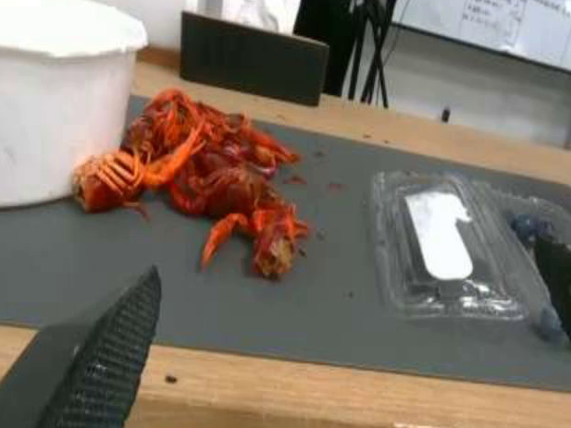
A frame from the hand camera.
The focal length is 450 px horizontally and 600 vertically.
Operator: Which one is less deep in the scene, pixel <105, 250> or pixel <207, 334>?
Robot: pixel <207, 334>
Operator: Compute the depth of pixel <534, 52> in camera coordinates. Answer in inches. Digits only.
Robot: 112.4
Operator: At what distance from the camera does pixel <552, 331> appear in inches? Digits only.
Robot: 12.3
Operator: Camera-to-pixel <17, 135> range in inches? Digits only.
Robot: 11.6
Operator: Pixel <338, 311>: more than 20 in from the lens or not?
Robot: nope
